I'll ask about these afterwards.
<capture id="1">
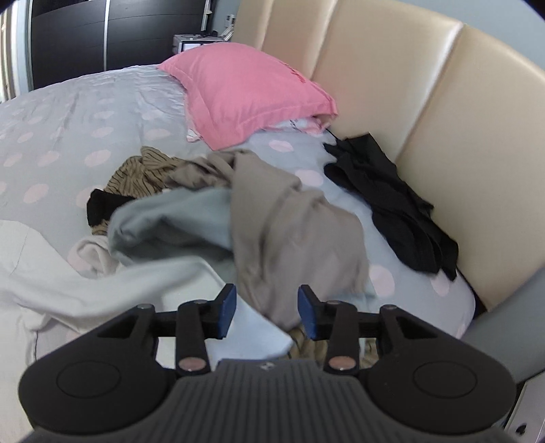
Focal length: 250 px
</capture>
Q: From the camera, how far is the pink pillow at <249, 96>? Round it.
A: Relative to the camera, the pink pillow at <249, 96> sits at a depth of 67 cm.
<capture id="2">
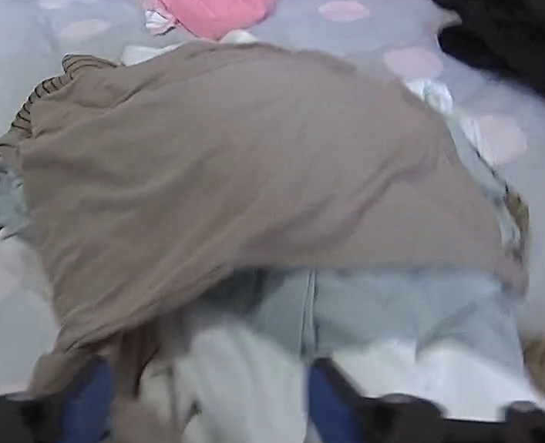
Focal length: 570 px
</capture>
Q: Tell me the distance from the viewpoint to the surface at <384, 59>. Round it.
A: The camera's distance to the surface at <384, 59> comes out to 65 cm.
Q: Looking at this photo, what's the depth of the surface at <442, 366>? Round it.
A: Relative to the camera, the surface at <442, 366> sits at a depth of 29 cm.
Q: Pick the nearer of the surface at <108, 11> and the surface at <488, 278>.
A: Of the surface at <108, 11> and the surface at <488, 278>, the shallower in depth is the surface at <488, 278>.
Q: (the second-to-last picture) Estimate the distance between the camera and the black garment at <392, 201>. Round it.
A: In camera coordinates, the black garment at <392, 201> has a depth of 54 cm.
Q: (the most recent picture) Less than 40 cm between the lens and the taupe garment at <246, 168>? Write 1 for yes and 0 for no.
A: 1
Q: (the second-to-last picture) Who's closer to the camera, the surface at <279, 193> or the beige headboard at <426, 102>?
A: Checking the surface at <279, 193> against the beige headboard at <426, 102>, the one with less depth is the surface at <279, 193>.
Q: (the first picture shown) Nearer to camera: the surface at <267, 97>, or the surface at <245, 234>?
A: Of the surface at <267, 97> and the surface at <245, 234>, the camera is closer to the surface at <245, 234>.
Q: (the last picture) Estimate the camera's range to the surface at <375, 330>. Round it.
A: The camera sees the surface at <375, 330> at a depth of 29 cm.
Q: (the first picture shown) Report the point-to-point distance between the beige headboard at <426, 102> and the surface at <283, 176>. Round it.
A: From the beige headboard at <426, 102> to the surface at <283, 176> it is 51 cm.
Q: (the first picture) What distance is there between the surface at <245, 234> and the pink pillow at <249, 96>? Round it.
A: Straight-line distance, the surface at <245, 234> to the pink pillow at <249, 96>: 60 cm.
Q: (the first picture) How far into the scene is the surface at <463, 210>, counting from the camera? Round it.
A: The surface at <463, 210> is at a depth of 48 cm.
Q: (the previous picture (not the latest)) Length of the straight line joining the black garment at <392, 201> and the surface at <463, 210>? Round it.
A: The real-world distance between the black garment at <392, 201> and the surface at <463, 210> is approximately 19 cm.
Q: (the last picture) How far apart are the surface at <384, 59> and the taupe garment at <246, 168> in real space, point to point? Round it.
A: The taupe garment at <246, 168> lies at a distance from the surface at <384, 59> of about 39 cm.
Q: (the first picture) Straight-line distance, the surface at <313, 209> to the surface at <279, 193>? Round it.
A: A straight line from the surface at <313, 209> to the surface at <279, 193> would be 4 cm long.
